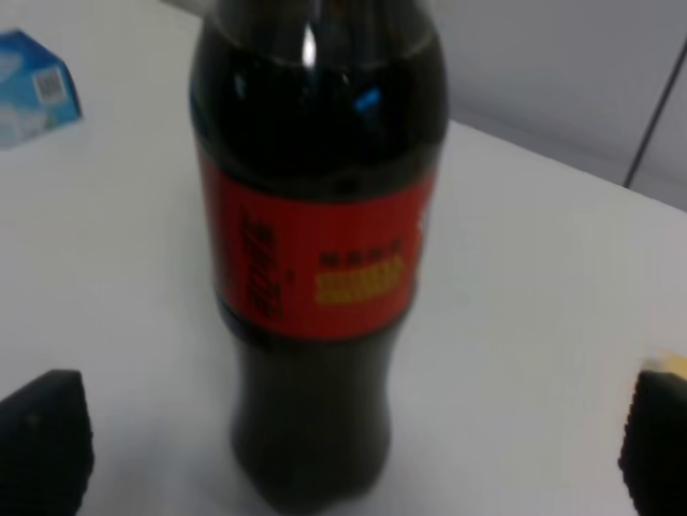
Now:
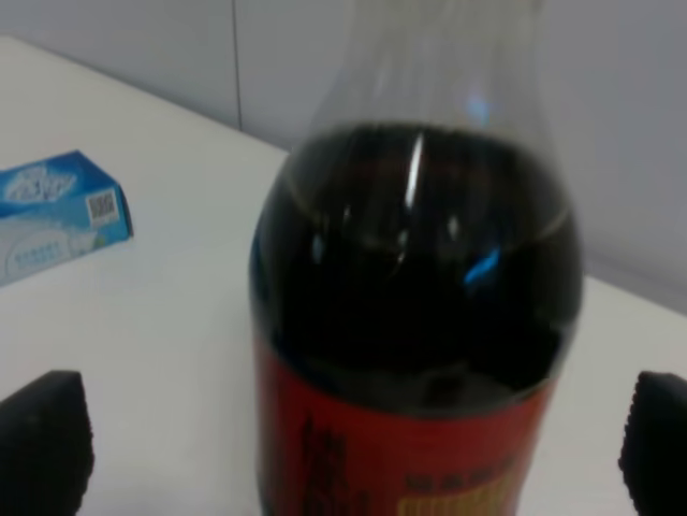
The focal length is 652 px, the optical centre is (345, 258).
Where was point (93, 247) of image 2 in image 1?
[45, 128]
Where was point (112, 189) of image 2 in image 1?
[57, 68]
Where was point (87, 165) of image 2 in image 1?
[31, 44]
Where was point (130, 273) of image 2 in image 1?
[83, 151]
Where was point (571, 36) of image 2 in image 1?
out of view
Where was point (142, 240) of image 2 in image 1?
[91, 120]
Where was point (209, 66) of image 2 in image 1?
out of view
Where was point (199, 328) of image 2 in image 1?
[154, 200]
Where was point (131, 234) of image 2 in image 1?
[80, 115]
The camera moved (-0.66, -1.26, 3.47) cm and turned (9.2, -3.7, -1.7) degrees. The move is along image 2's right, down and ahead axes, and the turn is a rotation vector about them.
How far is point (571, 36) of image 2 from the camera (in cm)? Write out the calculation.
Match in image 1: out of view, so can't triangulate
Estimated depth ≈ 38.6 cm
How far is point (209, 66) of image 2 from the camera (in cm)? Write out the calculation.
Match in image 1: out of view, so can't triangulate
Estimated depth ≈ 56.1 cm
